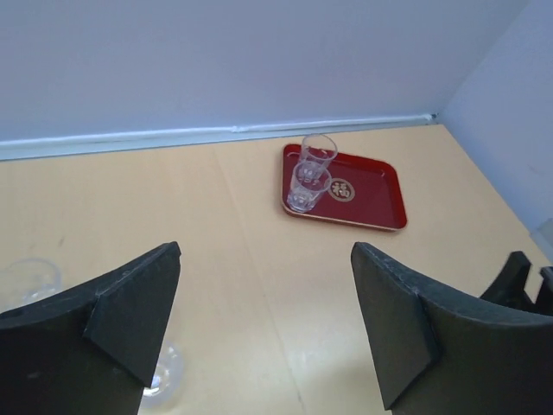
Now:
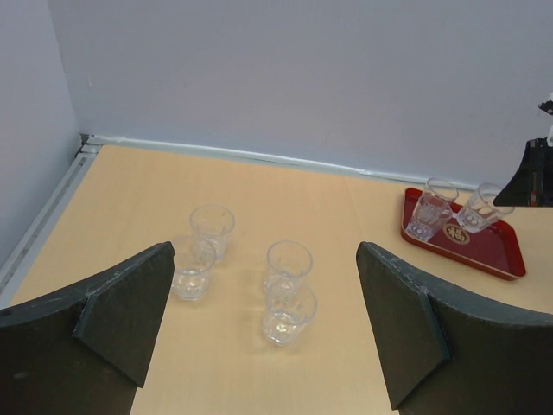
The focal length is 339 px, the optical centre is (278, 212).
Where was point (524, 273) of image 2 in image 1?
[405, 222]
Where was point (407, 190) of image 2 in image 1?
[285, 148]
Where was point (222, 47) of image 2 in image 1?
out of view
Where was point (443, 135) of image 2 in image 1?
[317, 75]
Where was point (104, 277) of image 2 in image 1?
on the gripper
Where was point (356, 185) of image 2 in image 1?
[228, 152]
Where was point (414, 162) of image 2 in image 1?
[291, 109]
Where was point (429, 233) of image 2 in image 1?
[315, 198]
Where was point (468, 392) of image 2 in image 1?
on the gripper
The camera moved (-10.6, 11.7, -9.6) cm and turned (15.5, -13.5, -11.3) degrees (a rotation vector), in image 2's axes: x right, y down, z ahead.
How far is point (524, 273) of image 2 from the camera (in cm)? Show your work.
Match in image 1: (405, 222)
Lens distortion: small
With the camera's turn undone = (405, 222) rotated by (-15.5, 13.5, 11.3) degrees = (503, 364)
Shift in y = 364 - 273 = 91 px
Pixels from centre = 364 - 212 = 152 px
Depth = (focal length * move down - pixels from centre * move ahead) / shift = (339 * 11.7 - 152 * (-9.6)) / 91 = (3966.3 - (-1459.2)) / 91 = 5425.5 / 91 = 59.6 cm
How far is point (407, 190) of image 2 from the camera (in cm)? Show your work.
Match in image 1: (285, 148)
Lens distortion: small
With the camera's turn undone = (285, 148) rotated by (-15.5, 13.5, 11.3) degrees = (370, 250)
Shift in y = 250 - 190 = 60 px
Pixels from centre = 250 - 212 = 38 px
Depth = (focal length * move down - pixels from centre * move ahead) / shift = (339 * 11.7 - 38 * (-9.6)) / 60 = (3966.3 - (-364.8)) / 60 = 4331.1 / 60 = 72.2 cm
